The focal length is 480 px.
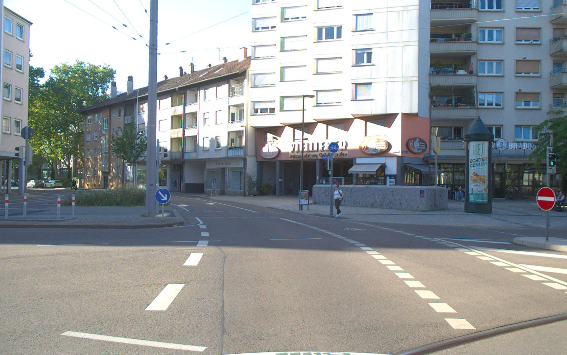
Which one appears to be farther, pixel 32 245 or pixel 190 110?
pixel 190 110

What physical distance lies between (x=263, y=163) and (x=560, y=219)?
30.3m

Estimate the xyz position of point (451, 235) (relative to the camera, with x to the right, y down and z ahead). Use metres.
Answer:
(6.01, 2.12, 17.50)

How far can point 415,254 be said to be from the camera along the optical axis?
445 inches

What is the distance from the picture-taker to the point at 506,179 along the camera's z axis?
42.8 meters

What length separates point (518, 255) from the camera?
1140cm

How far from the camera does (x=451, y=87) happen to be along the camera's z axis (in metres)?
41.8

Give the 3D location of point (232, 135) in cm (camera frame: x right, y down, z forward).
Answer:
(-624, -417, 5363)

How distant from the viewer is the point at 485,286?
7.72m

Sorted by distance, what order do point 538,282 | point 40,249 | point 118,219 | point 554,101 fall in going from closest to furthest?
point 538,282
point 40,249
point 118,219
point 554,101

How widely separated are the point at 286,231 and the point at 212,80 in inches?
1611

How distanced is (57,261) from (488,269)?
8.36m

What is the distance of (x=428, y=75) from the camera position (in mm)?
41924

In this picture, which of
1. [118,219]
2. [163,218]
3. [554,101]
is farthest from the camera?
[554,101]

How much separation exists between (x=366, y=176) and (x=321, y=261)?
99.7ft

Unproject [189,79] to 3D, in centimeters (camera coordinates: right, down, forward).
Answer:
(-1415, -1309, 6861)

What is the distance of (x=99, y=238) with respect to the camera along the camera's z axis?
1478cm

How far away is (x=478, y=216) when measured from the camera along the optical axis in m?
27.5

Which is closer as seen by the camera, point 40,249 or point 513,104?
point 40,249

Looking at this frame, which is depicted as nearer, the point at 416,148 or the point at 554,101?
the point at 416,148

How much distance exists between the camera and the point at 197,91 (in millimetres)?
58327

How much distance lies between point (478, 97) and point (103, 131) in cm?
5831

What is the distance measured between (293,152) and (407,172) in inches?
462
